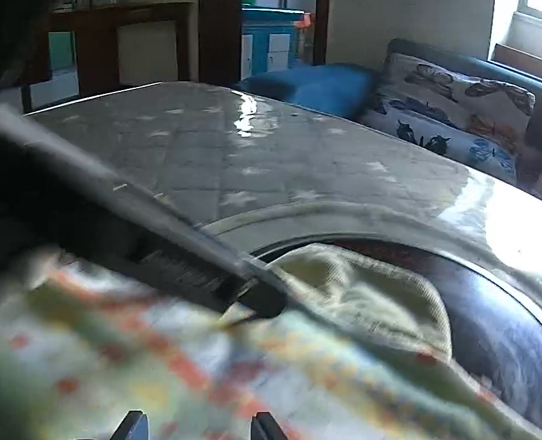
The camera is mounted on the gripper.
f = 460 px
[request] Depth estimate for the point at x=514, y=272, please. [cm] Answer in a sentence.
[reply] Its depth is about 32.6cm.
[request] the depth at the point at x=306, y=58 in cm? Tell me briefly.
[reply] About 389.1cm from the camera.
[request] Depth reading at the point at x=352, y=309 in cm? Tell me briefly.
[reply] About 23.9cm.
